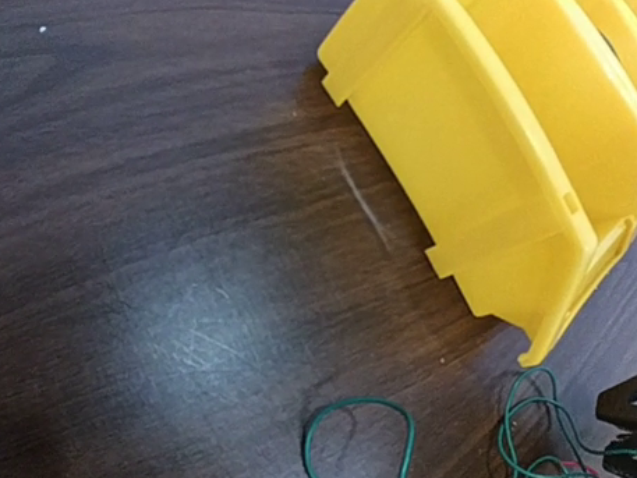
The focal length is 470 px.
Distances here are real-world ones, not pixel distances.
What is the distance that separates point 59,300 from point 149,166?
5.9cm

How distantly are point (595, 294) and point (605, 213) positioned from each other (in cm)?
5.8

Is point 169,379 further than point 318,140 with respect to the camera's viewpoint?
No

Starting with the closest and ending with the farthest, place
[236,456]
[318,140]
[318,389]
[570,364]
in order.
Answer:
[236,456] → [318,389] → [318,140] → [570,364]

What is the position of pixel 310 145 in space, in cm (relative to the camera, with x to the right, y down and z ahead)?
(-0.4, -4.0, 19.9)

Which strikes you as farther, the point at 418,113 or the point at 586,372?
the point at 586,372

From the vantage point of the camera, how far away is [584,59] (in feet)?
0.665

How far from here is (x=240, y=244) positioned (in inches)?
6.69

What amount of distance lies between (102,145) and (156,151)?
2.1 centimetres

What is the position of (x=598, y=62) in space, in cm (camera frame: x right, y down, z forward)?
(14.0, -9.3, 19.8)

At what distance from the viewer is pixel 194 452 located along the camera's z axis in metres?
0.138

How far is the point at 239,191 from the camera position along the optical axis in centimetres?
17.7

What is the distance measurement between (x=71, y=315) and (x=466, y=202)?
150mm

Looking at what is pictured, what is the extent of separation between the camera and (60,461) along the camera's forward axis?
0.119 m

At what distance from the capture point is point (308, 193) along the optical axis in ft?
0.623

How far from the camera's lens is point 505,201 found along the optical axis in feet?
0.526

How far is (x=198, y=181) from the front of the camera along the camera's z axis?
171 millimetres

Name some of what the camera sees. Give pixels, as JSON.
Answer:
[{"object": "thin green cable", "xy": [358, 461]}]
